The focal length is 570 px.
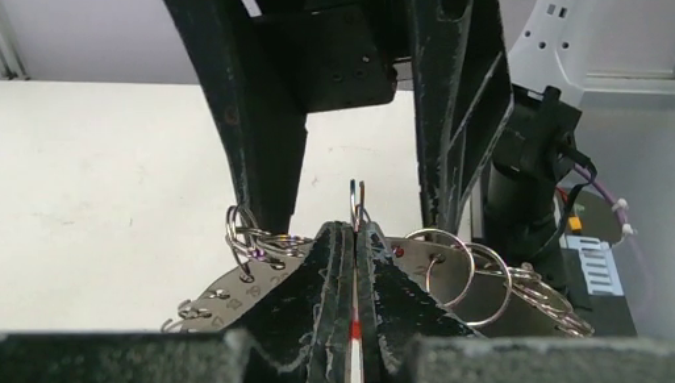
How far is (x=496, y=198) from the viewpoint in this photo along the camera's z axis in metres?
0.521

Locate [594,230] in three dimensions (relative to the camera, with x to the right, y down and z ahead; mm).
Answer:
(247, 38, 540)

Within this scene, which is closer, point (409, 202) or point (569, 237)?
point (569, 237)

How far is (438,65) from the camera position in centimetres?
15.8

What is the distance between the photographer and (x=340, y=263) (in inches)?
4.45

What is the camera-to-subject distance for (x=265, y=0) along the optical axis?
0.203 meters

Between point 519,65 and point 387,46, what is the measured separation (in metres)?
0.295

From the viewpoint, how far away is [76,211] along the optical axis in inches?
23.99

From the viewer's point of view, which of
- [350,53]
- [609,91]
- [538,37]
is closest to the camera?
[350,53]

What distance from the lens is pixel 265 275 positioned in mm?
169

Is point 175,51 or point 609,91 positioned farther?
point 175,51

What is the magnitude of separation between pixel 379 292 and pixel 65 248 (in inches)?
21.52

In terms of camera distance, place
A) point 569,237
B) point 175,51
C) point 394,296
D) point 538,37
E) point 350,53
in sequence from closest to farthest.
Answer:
point 394,296, point 350,53, point 538,37, point 569,237, point 175,51

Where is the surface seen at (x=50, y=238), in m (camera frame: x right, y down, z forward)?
(-0.284, 0.046, 0.578)

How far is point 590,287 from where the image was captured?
489 mm

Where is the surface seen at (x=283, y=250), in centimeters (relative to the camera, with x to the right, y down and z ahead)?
(-1.6, 1.7, 16.9)

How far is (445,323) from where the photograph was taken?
8.2 centimetres

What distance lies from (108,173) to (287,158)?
19.85 inches

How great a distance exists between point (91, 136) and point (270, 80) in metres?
0.588

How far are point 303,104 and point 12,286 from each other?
43.4 cm

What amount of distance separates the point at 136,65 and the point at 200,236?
421 millimetres

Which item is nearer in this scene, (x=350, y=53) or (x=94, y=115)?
(x=350, y=53)

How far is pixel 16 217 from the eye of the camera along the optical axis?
605 mm
